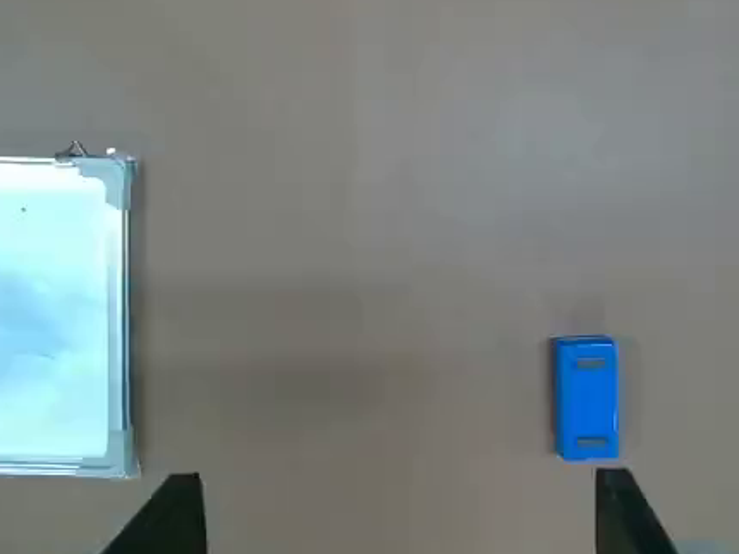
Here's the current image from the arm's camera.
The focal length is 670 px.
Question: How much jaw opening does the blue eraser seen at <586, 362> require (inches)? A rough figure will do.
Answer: approx. 2 inches

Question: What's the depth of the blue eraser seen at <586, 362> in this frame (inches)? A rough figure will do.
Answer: approx. 23 inches

